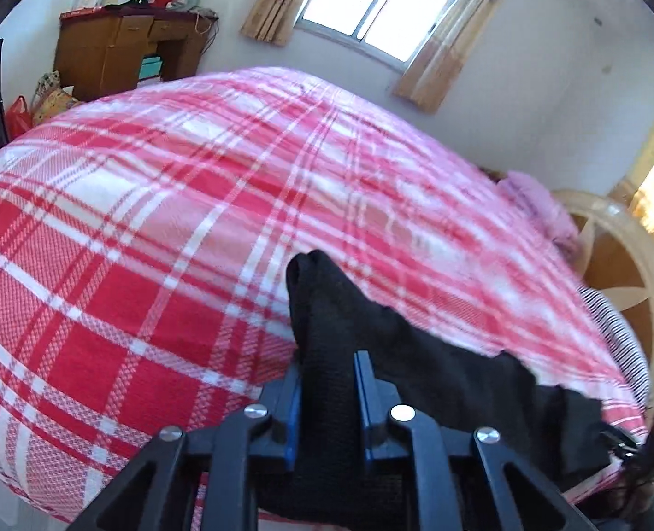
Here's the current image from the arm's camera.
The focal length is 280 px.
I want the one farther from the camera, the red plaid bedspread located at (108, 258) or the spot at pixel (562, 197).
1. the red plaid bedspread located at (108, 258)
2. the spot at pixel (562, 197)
2. the spot at pixel (562, 197)

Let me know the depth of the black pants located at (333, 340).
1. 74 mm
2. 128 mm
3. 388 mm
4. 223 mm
2. 128 mm

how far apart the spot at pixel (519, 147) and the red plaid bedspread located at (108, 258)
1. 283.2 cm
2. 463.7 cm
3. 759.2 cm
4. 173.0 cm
1. 283.2 cm

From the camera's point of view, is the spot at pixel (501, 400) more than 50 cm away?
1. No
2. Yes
1. No

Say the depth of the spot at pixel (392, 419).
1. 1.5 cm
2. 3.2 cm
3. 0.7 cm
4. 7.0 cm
4. 7.0 cm

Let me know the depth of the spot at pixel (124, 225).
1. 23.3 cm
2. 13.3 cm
2. 13.3 cm

